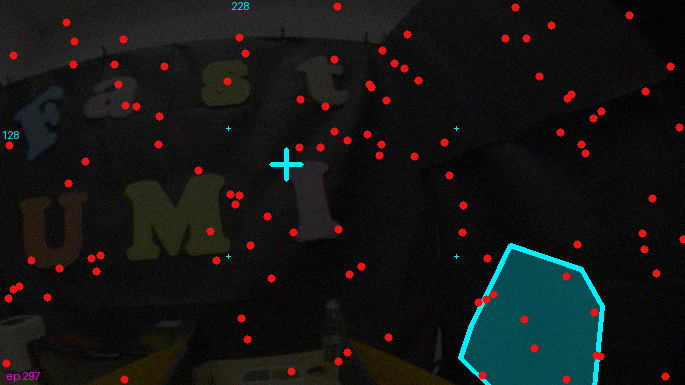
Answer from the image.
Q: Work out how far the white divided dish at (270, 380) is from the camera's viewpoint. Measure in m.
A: 0.562
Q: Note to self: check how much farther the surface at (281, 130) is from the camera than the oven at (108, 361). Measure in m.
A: 0.754
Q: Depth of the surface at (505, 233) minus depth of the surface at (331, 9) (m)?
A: -0.603
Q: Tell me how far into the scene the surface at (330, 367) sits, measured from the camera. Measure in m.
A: 0.595
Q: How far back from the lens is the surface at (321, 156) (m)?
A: 1.073
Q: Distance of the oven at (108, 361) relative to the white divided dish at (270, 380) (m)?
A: 0.388
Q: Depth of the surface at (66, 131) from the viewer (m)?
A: 0.777
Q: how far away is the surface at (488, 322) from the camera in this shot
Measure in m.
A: 0.810
